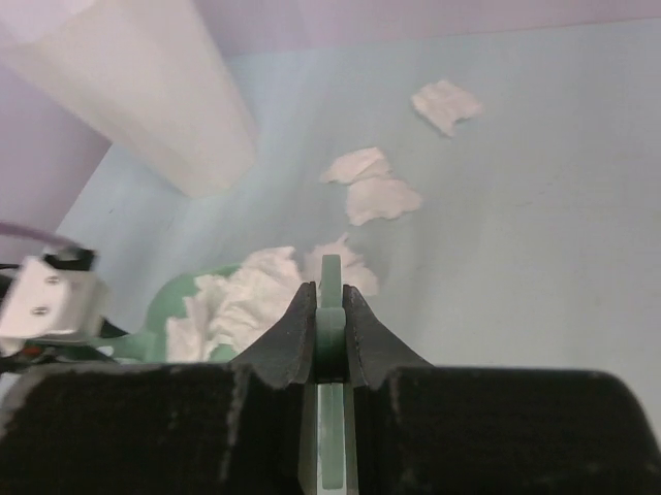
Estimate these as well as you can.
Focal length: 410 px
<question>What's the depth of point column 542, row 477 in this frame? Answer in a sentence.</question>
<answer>The camera's distance to point column 542, row 477 comes out to 3.0 centimetres.</answer>
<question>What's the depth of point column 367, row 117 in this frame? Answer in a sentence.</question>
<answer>The camera's distance to point column 367, row 117 comes out to 58.9 centimetres.</answer>
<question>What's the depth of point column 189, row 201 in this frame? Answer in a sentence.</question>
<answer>The camera's distance to point column 189, row 201 comes out to 62.0 centimetres.</answer>
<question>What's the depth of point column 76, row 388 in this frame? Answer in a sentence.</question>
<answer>The camera's distance to point column 76, row 388 comes out to 3.4 centimetres.</answer>
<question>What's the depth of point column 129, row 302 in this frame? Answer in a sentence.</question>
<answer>The camera's distance to point column 129, row 302 comes out to 56.0 centimetres.</answer>
